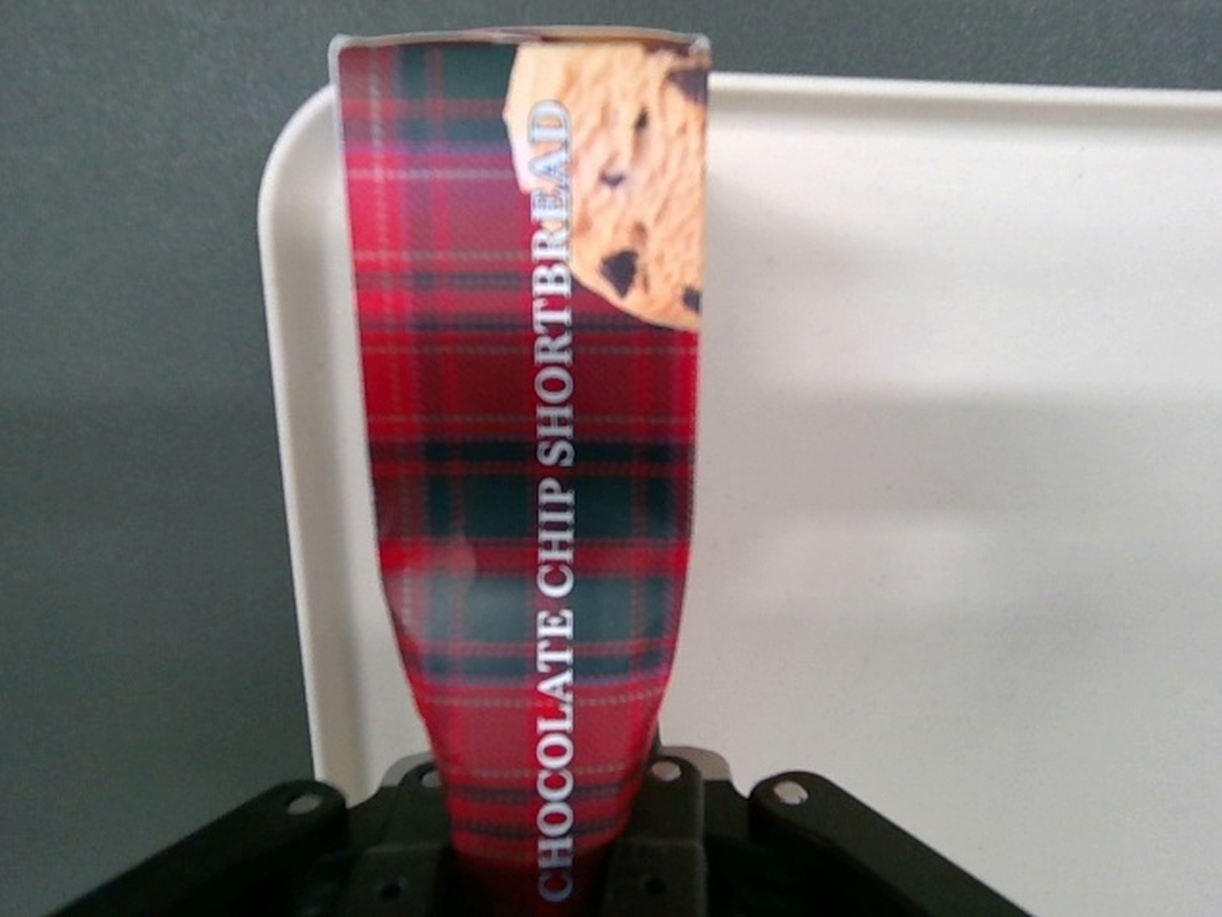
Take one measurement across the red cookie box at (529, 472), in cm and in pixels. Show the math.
True span ~ 4.1 cm
Endpoints: (371, 472), (694, 472)
Apparent span = 694 - 371 = 323 px
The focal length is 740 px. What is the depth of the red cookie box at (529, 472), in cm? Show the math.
Depth = focal length * true span / apparent span = 740 * 4.1 / 323 = 9.4 cm
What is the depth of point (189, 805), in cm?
21.3
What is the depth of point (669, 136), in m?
0.083
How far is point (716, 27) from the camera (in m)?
0.160
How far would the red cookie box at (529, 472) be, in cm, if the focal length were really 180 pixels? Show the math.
Depth = focal length * true span / apparent span = 180 * 4.1 / 323 = 2.3 cm
